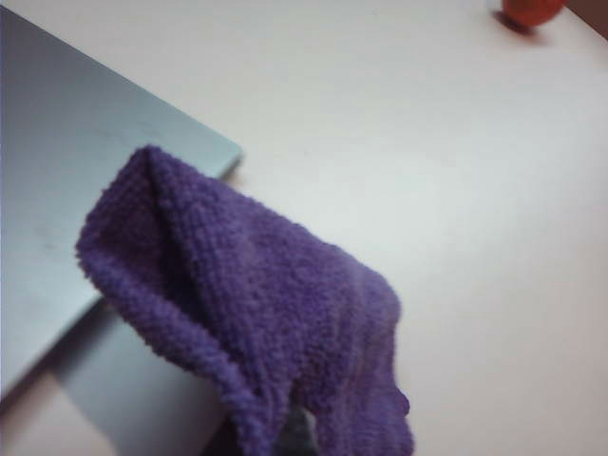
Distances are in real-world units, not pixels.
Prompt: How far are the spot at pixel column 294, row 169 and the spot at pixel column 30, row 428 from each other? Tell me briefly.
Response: Somewhere around 8.2 inches.

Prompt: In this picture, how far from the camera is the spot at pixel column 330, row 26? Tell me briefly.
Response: About 17.3 inches.

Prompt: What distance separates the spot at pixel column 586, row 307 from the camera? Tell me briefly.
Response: 12.0 inches.

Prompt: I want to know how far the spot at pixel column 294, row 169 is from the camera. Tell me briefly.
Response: I'd estimate 12.1 inches.

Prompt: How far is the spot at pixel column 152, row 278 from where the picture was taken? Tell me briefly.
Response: Roughly 3.8 inches.

